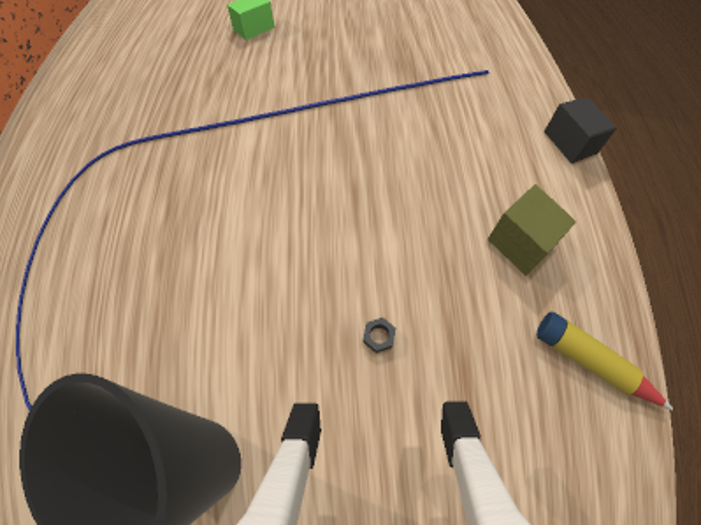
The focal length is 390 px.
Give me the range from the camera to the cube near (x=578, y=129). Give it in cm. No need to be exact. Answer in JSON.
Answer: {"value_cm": 23}
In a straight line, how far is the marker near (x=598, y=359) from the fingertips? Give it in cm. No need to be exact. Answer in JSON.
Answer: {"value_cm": 14}
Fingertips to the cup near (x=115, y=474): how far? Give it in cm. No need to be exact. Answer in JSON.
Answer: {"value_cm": 12}
